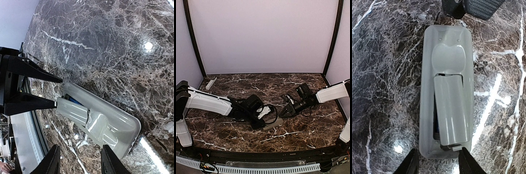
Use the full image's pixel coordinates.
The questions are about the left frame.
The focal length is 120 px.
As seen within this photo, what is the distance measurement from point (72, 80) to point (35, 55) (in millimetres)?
248

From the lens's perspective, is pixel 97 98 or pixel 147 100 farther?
pixel 97 98

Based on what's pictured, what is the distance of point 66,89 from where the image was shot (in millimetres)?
178

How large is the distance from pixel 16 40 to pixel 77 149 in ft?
2.21

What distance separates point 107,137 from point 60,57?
0.600 feet

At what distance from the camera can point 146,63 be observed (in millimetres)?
114

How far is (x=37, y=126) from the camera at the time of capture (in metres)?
0.33

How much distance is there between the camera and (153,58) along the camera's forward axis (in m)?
0.11

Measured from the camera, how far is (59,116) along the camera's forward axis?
232 millimetres

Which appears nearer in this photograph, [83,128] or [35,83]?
[83,128]

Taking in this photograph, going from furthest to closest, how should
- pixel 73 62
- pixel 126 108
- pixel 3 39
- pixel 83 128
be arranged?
1. pixel 3 39
2. pixel 73 62
3. pixel 83 128
4. pixel 126 108

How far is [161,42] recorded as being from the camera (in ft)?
0.33

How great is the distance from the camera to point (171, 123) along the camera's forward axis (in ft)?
0.30

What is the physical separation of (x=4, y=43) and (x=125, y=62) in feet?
2.33

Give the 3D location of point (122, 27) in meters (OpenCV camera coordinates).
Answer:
(0.044, -0.072, 0.136)

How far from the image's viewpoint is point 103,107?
0.13m

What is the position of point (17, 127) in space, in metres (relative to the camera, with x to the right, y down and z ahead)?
(-0.361, 0.210, 0.556)

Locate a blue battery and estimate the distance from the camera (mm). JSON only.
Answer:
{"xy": [75, 100], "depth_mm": 161}
